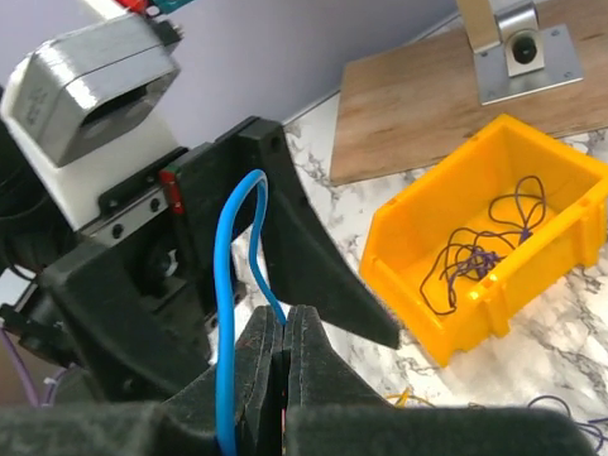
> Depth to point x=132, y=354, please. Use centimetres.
16 centimetres
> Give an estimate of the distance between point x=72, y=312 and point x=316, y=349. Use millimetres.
91 millimetres
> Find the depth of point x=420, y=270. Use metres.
0.45 metres
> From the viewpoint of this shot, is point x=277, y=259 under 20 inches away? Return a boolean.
true
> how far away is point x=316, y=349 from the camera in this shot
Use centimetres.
10 centimetres
